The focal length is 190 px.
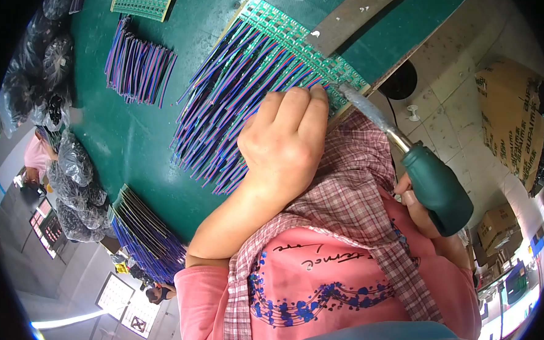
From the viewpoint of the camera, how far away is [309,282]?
169mm

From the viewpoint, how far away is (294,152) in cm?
14.2

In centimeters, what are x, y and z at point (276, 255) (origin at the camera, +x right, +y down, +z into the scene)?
(0.4, 9.9, 20.2)

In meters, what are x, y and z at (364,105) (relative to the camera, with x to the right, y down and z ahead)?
(0.080, -0.056, 0.142)

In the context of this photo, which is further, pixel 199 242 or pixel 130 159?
pixel 130 159

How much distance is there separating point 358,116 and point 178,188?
15.54 inches

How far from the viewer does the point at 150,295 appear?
161.4 cm

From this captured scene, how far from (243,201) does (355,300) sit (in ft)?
0.537

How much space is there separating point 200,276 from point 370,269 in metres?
0.218

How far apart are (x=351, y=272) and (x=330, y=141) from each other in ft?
0.735

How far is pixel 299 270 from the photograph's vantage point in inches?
7.17

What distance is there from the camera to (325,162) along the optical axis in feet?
0.987

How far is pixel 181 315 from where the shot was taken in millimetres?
182

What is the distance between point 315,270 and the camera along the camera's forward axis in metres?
0.173

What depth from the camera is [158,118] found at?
0.875 ft

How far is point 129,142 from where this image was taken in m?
0.328

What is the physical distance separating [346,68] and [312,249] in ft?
0.656

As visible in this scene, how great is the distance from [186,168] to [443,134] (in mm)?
1320

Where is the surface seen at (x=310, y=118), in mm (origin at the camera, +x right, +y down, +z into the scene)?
(31, -41, 144)
